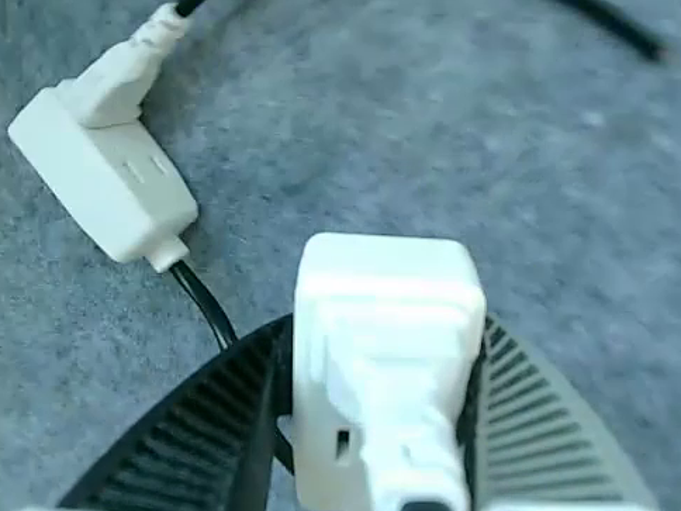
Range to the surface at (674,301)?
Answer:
About 15.7 centimeters from the camera.
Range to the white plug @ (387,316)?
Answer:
About 10.8 centimeters from the camera.
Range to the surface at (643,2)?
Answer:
About 14.0 centimeters from the camera.
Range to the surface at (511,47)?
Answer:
About 15.3 centimeters from the camera.
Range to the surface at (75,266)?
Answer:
About 22.8 centimeters from the camera.
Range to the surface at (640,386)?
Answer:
About 16.7 centimeters from the camera.
